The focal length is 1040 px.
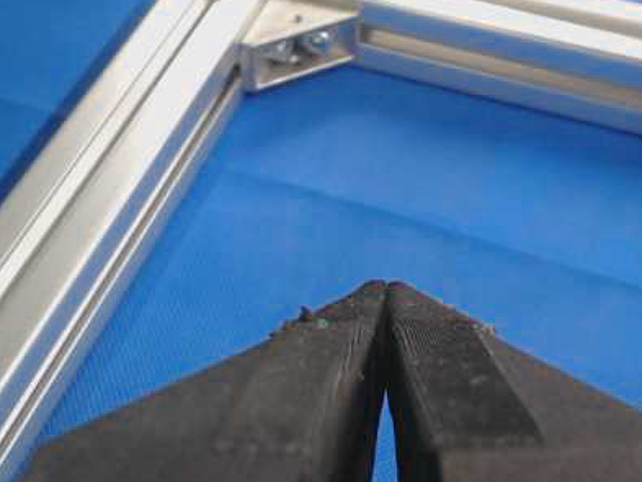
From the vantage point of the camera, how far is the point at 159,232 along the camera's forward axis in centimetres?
29.9

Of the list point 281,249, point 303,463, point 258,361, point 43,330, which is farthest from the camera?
point 281,249

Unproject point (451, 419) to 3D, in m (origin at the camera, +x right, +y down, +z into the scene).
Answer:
(0.011, 0.015, 0.085)

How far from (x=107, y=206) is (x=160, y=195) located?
0.02 m

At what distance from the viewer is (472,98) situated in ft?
1.12

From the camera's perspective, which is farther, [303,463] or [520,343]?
[520,343]

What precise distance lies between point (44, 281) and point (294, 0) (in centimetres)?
13.3

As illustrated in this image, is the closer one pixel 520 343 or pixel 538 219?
pixel 520 343

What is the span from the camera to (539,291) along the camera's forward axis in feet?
0.94

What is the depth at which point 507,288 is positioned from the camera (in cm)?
28.8

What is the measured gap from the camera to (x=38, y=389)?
261 mm

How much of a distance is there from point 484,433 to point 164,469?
2.5cm

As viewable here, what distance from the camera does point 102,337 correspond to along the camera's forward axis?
27.6 cm

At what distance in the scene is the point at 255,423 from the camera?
0.09 m

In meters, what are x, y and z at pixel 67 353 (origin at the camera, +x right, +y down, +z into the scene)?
(-0.064, 0.029, 0.267)

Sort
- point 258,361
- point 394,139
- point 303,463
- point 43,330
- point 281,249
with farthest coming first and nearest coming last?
point 394,139 → point 281,249 → point 43,330 → point 258,361 → point 303,463

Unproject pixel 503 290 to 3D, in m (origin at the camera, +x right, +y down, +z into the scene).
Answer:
(0.051, 0.014, 0.288)

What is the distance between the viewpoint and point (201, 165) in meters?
0.32

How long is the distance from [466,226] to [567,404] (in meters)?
0.22

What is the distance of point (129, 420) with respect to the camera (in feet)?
0.28

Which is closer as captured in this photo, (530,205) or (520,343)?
(520,343)

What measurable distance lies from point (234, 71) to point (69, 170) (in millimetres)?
71
